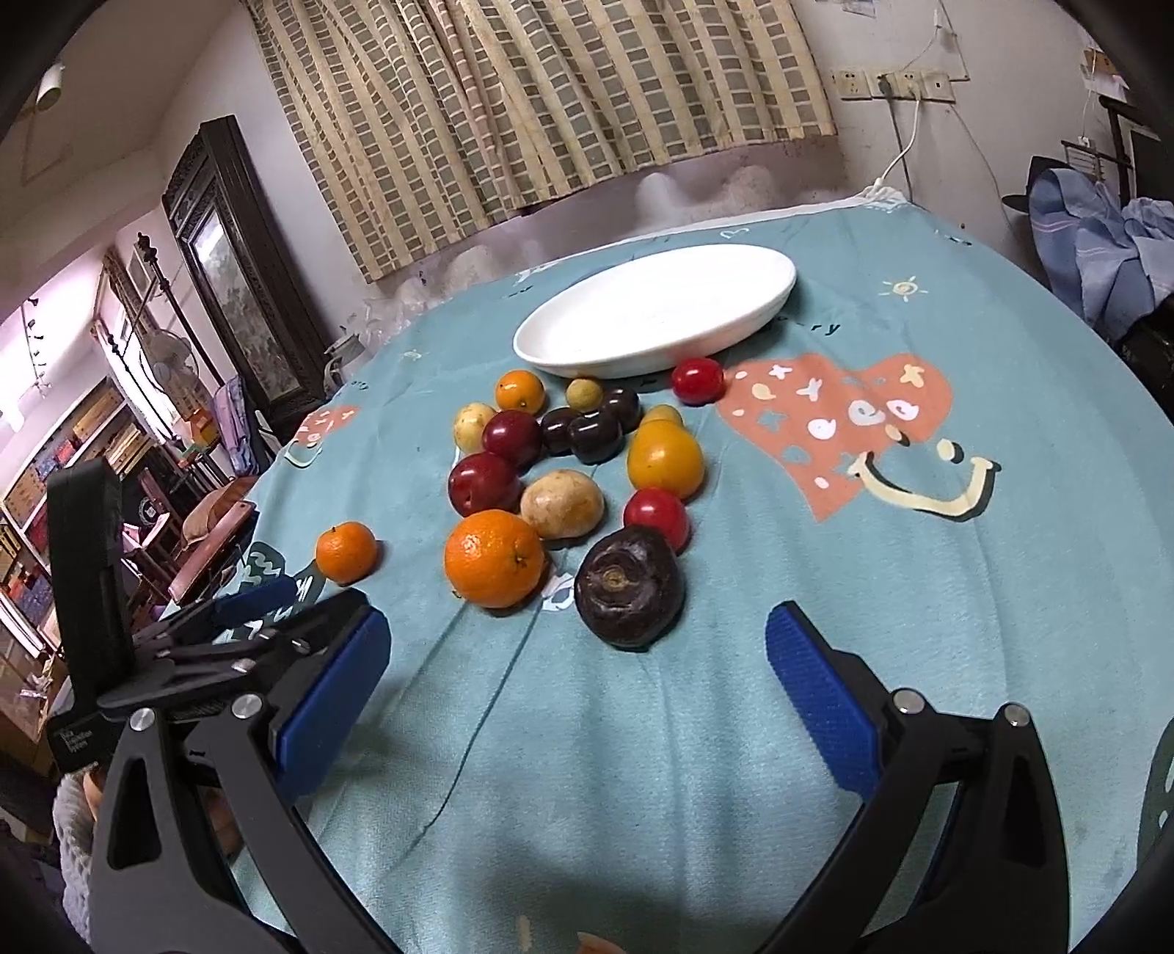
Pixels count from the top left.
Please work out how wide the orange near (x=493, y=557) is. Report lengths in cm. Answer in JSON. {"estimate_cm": 4.6}
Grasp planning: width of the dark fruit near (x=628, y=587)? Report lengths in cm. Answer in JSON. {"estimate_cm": 4.4}
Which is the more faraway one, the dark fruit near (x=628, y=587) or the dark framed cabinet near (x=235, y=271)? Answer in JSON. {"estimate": "dark framed cabinet"}
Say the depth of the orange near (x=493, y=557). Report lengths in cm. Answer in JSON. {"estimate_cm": 19.1}
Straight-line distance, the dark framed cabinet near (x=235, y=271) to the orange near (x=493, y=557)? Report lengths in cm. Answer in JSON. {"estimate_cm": 187.2}
